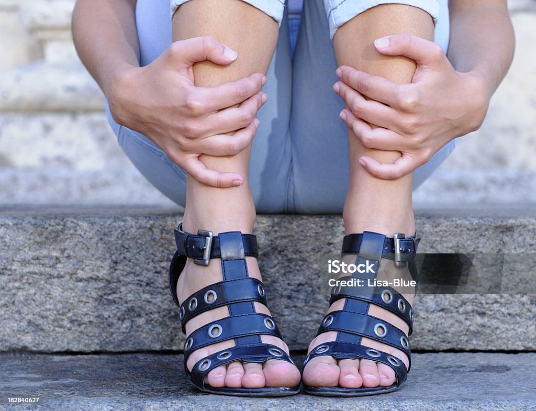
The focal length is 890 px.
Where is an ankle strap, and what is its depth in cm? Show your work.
Location: (208, 245)
Endpoints: (175, 242), (258, 247)
Apparent size = √((258 - 175)² + (247 - 242)²) = 83 px
True size ≈ 7.1 cm
Depth = focal length × true size / apparent size = 890 × 7.1 / 83 = 76.1 cm
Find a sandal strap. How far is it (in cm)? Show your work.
Location: (231, 357)
Endpoints: (186, 371), (280, 348)
Apparent size = √((280 - 186)² + (371 - 348)²) = 97 px
True size ≈ 7.8 cm
Depth = focal length × true size / apparent size = 890 × 7.8 / 97 = 71.6 cm
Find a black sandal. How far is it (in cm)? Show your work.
Location: (237, 306)
Endpoints: (203, 230), (249, 396)
Apparent size = √((249 - 203)² + (396 - 230)²) = 172 px
True size ≈ 14.4 cm
Depth = focal length × true size / apparent size = 890 × 14.4 / 172 = 74.5 cm
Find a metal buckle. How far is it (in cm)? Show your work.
Location: (205, 247)
Endpoints: (203, 265), (207, 231)
Apparent size = √((207 - 203)² + (265 - 231)²) = 34 px
True size ≈ 2.9 cm
Depth = focal length × true size / apparent size = 890 × 2.9 / 34 = 75.9 cm
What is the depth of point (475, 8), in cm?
89.3
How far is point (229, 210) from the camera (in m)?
0.769
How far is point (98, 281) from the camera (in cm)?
90.8
